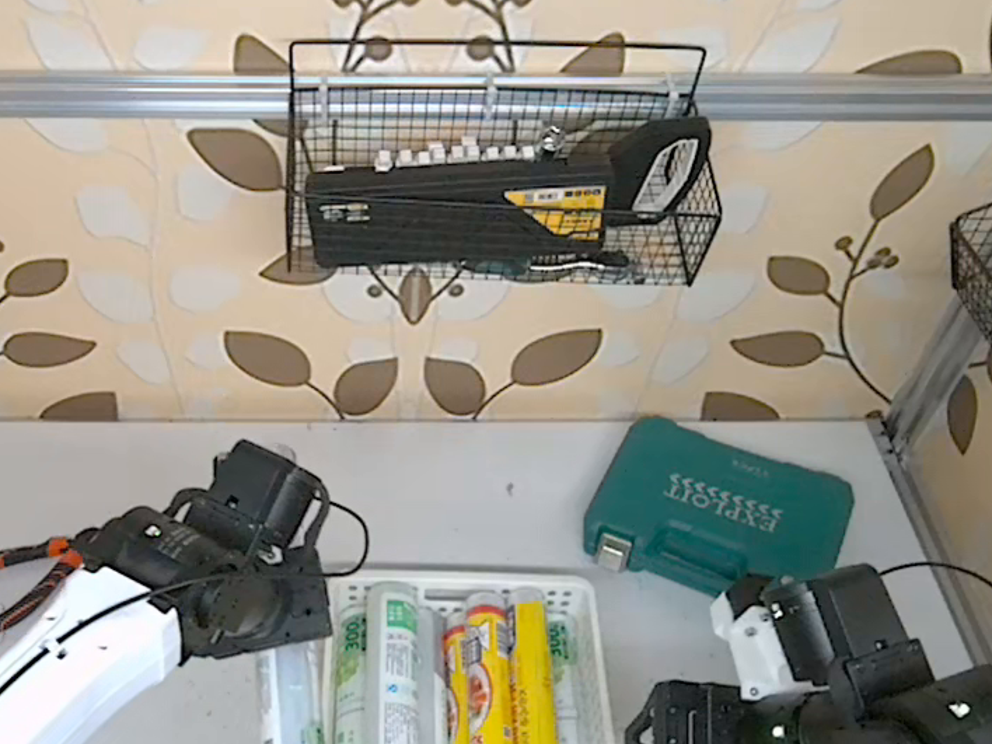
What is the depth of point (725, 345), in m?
1.183
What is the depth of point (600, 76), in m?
0.928
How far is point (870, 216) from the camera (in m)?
1.050
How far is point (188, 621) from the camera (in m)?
0.555
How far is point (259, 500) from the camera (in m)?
0.624
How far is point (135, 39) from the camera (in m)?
0.910
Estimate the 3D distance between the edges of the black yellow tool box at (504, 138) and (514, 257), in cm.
9.5
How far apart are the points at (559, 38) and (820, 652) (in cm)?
58.9
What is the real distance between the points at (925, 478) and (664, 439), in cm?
34.6
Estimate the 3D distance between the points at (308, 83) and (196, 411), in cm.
45.7
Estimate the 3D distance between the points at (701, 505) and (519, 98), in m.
0.453
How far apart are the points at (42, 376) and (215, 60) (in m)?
0.441
